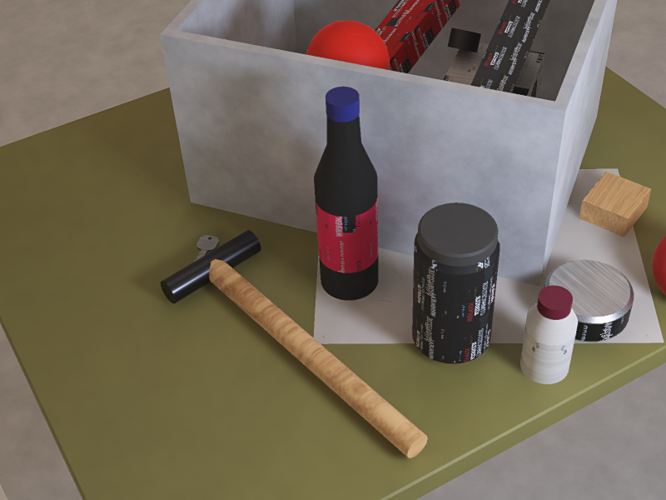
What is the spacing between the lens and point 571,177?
1.094 meters

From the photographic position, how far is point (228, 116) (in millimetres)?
1039

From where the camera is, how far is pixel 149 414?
0.942 m

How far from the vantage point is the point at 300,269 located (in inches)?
42.10

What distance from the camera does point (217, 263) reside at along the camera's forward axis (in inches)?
41.11

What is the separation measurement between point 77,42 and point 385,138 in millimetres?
1995

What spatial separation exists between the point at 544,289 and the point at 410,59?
32.6 cm

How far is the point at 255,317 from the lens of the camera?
1002 millimetres

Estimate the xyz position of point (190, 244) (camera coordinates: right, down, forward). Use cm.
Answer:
(-15.5, -0.6, 110.3)

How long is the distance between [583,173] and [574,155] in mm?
106

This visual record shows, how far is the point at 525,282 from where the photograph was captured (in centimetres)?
104.1

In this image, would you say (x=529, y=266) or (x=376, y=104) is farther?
(x=529, y=266)

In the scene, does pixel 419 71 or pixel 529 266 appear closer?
pixel 529 266

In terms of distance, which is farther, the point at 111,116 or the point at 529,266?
the point at 111,116

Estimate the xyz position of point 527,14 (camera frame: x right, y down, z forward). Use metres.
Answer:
(0.195, -0.236, 1.023)

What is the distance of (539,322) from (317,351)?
20.7cm

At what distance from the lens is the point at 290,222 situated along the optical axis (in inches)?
43.82

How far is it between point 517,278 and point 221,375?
31.7 centimetres

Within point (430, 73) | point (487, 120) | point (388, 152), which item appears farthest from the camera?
point (430, 73)

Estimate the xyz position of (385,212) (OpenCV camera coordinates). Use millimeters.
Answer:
(54, -39, 1048)

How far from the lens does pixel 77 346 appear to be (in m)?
1.005

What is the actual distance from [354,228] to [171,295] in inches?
8.07

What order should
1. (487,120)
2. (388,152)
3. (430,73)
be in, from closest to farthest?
(487,120)
(388,152)
(430,73)
